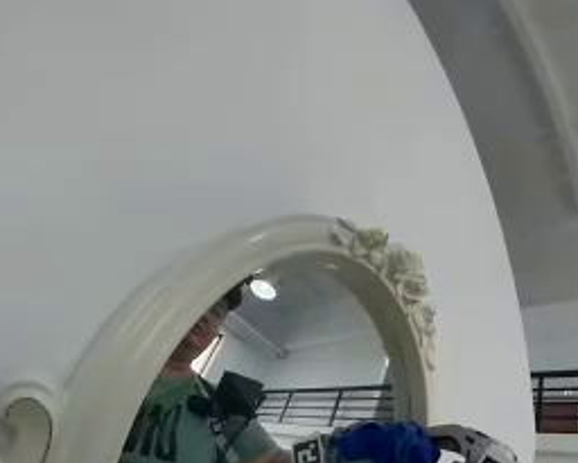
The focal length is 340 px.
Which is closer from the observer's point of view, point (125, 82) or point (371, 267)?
point (125, 82)

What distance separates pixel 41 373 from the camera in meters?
0.189

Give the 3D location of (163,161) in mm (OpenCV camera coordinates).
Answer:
(-124, -75, 351)

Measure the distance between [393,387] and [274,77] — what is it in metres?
0.525

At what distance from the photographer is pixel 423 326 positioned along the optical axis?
513 millimetres

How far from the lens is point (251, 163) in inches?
17.14

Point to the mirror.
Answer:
(66, 461)

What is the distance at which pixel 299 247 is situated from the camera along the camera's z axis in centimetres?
38.8

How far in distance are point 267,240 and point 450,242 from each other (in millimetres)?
664

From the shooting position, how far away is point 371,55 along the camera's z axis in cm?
86.8

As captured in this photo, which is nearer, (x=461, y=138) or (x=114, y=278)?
(x=114, y=278)

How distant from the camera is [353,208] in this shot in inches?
22.06

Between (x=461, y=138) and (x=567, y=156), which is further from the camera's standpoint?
(x=567, y=156)

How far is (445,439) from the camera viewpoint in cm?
41.2

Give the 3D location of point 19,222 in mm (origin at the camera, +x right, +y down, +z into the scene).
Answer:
(-212, -22, 239)

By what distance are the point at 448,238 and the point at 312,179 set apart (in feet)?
1.677

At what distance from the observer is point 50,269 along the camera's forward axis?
0.242 meters

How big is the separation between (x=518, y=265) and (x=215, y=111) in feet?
18.044
